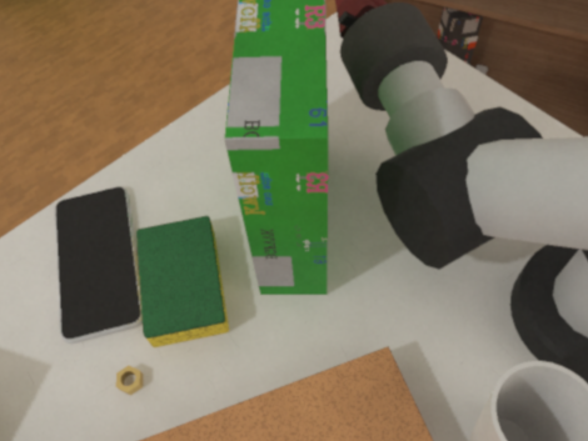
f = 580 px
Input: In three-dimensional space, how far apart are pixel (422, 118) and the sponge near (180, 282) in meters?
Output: roughly 0.236 meters
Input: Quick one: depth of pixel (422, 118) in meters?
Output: About 0.433 meters.
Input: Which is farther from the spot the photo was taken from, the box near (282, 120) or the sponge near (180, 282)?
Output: Farther: the sponge
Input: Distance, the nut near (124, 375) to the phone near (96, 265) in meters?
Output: roughly 0.107 meters
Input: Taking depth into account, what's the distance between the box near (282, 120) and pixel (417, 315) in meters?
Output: ~0.243 meters
